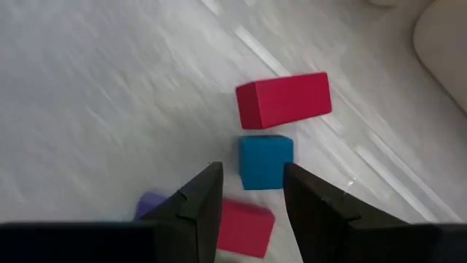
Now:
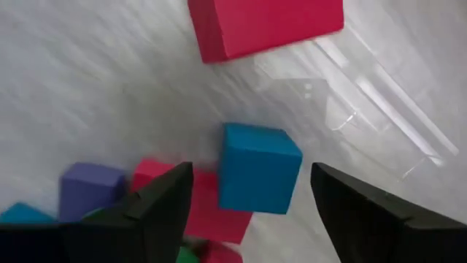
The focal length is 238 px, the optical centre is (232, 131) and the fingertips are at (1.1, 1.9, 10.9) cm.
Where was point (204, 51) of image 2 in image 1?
[243, 121]
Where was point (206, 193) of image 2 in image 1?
[236, 212]
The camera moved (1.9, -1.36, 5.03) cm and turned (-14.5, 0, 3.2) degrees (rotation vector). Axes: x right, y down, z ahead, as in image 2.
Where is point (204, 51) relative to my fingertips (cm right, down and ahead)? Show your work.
In image 1: (243, 121)
Lens distortion: small
With the camera's turn undone = (243, 121) rotated by (14.5, 0, -3.2) degrees = (241, 58)
Parallax in x = 241 - 204 = 37 px
Pixels from centre = 241 - 232 = 9 px
Depth = (focal length * move right - pixels from centre * move ahead) / parallax = (238 * 1.9 - 9 * 5.03) / 37 = (452.2 - 45.27) / 37 = 406.93 / 37 = 11.0 cm
Right of the camera = (x - centre x) * depth / focal length = (204 - 232) * 11.0 / 238 = -1.3 cm
Down from the camera = (y - centre y) * depth / focal length = (51 - 131) * 11.0 / 238 = -3.7 cm
From the fingertips = (right, down, depth) - fingertips = (-1.3, -3.7, 11.0) - (1.1, 1.9, 10.9) = (-2.4, -5.6, 0.1) cm
Between the fingers? no
